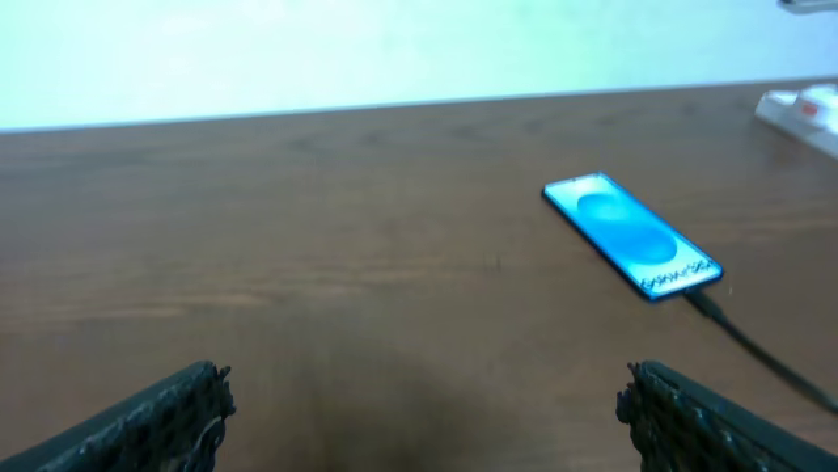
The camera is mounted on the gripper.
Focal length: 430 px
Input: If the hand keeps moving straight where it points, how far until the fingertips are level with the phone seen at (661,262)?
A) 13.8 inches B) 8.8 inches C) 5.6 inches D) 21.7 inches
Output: B
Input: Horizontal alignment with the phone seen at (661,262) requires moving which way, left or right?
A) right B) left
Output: A
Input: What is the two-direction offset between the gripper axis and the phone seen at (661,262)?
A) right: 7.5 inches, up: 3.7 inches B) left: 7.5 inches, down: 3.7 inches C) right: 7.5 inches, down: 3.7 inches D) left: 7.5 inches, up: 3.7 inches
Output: C
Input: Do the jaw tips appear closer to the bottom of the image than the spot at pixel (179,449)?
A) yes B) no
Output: B
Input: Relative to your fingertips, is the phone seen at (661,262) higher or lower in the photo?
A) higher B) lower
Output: A
